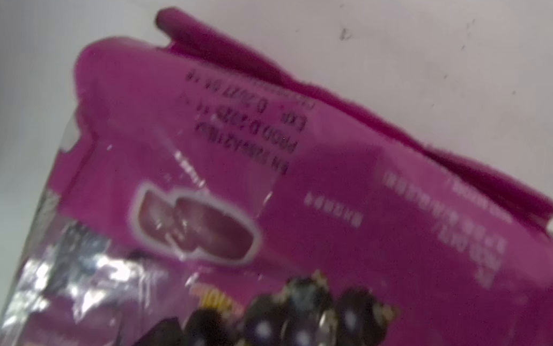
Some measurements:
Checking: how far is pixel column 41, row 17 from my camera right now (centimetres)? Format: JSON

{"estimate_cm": 17.5}

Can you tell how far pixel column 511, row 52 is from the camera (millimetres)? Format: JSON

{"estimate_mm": 120}

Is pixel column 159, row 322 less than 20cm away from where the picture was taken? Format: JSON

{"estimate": true}

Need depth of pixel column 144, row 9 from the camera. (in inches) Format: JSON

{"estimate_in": 6.3}

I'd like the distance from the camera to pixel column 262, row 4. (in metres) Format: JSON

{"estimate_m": 0.146}

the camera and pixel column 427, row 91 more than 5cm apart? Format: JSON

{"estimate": true}

